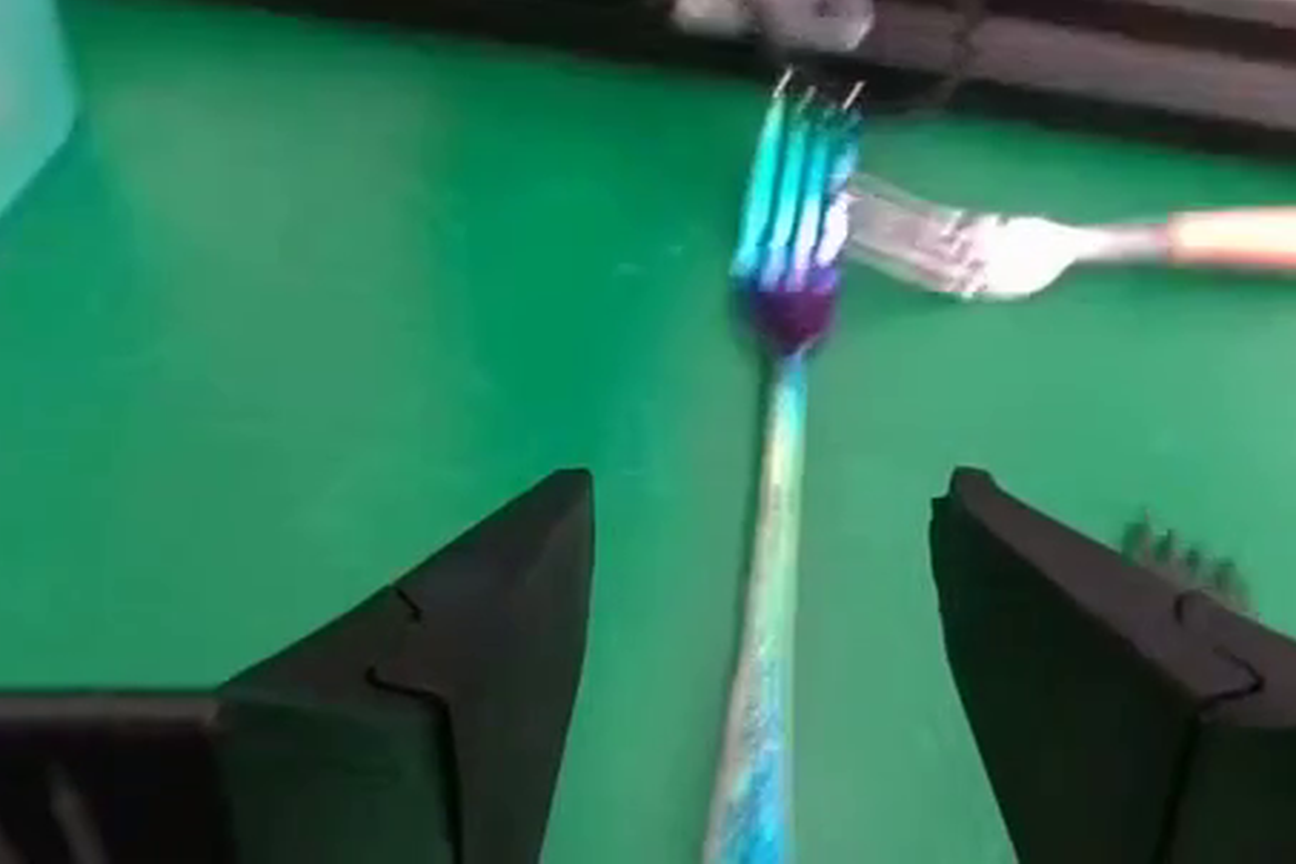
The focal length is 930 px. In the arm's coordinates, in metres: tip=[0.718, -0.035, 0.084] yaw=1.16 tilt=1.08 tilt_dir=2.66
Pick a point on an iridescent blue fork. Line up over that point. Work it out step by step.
Iridescent blue fork: at (776, 379)
Where the gripper would land: (683, 712)
Gap right in the image ≈ 0.019 m
Gap up in the image ≈ 0.072 m
Image right, in the arm's axes = (cos(yaw), sin(yaw)) = (cos(1.16), sin(1.16)) = (0.399, 0.917)
Image up, in the arm's axes = (-sin(yaw), cos(yaw)) = (-0.917, 0.399)
Move = gap right · image right + gap up · image up = 0.019 · (0.399, 0.917) + 0.072 · (-0.917, 0.399) = (-0.058, 0.046) m
Target = tip + move = (0.718, -0.035) + (-0.058, 0.046) = (0.660, 0.011) m
Length of the move = √((-0.058)² + 0.046²) = 0.074 m
Already lined up (within 0.02 m)? 0.074 ≥ 0.02, so no
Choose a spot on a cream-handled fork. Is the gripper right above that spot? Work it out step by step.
Cream-handled fork: at (1294, 241)
Where the gripper would land: (683, 712)
Gap right in the image ≈ 0.163 m
Gap up in the image ≈ 0.128 m
Image right, in the arm's axes = (cos(yaw), sin(yaw)) = (cos(1.16), sin(1.16)) = (0.399, 0.917)
Image up, in the arm's axes = (-sin(yaw), cos(yaw)) = (-0.917, 0.399)
Move = gap right · image right + gap up · image up = 0.163 · (0.399, 0.917) + 0.128 · (-0.917, 0.399) = (-0.052, 0.201) m
Target = tip + move = (0.718, -0.035) + (-0.052, 0.201) = (0.666, 0.166) m
Length of the move = √((-0.052)² + 0.201²) = 0.208 m
Lined up (within 0.02 m)? 0.208 ≥ 0.02, so no
